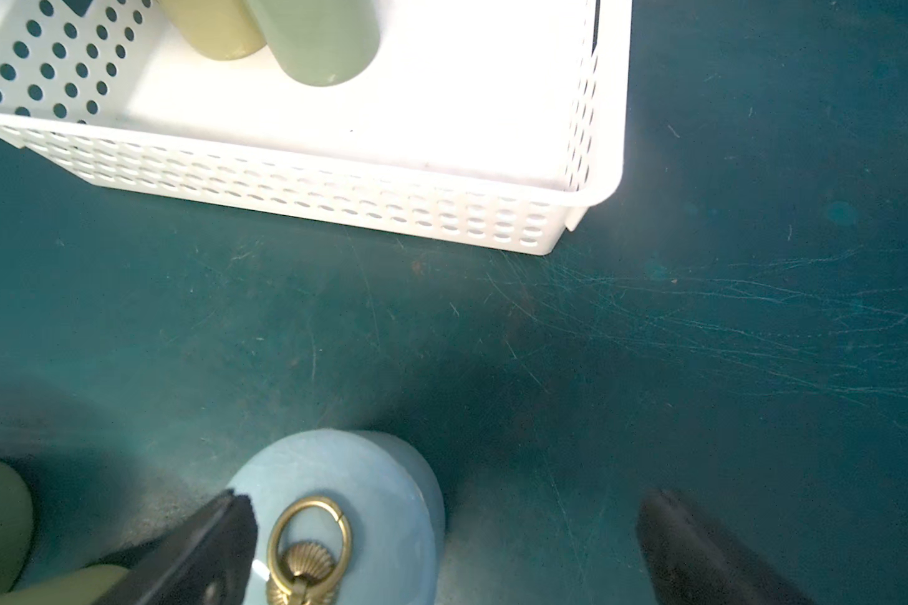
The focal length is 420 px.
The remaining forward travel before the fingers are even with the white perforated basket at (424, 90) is 26.8 cm.
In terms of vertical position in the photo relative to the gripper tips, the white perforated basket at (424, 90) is further up.
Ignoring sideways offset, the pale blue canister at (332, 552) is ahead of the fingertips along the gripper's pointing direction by 1.8 cm.
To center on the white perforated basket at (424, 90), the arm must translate left.
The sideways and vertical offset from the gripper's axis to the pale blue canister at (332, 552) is 3.3 cm left and 3.6 cm down.
